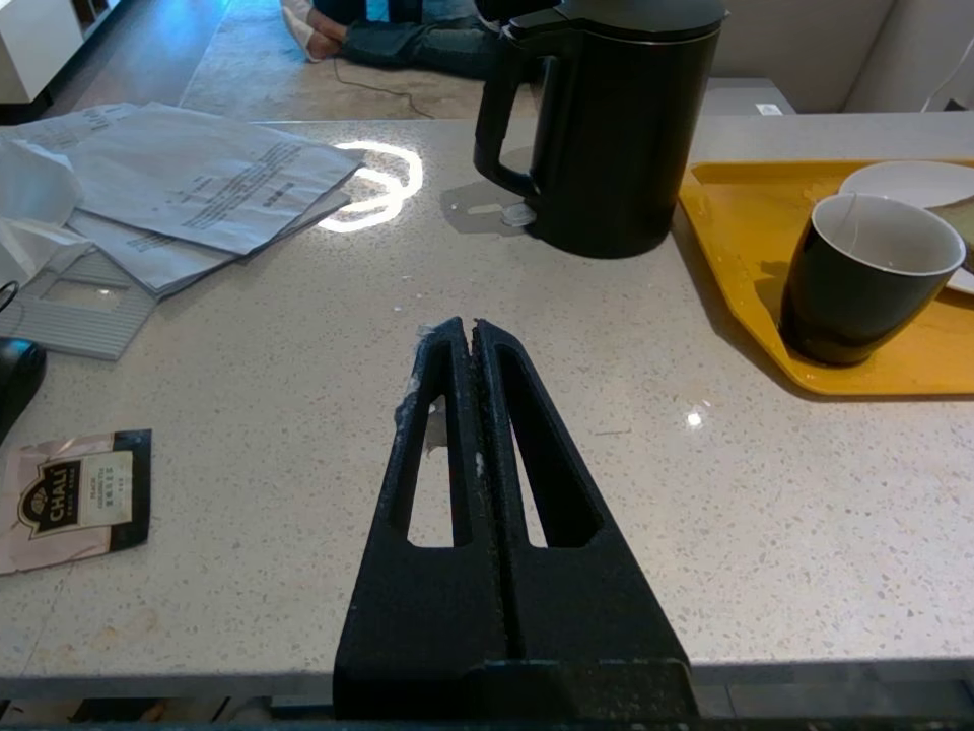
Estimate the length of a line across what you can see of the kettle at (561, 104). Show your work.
Actual size ≈ 16.9 cm
Opposite edges: (485, 84), (691, 138)
Size in pixels = √((691 − 485)² + (138 − 84)²) = 213 px
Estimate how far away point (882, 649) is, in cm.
34.5
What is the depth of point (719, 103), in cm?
186.7
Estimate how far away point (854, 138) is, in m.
0.70
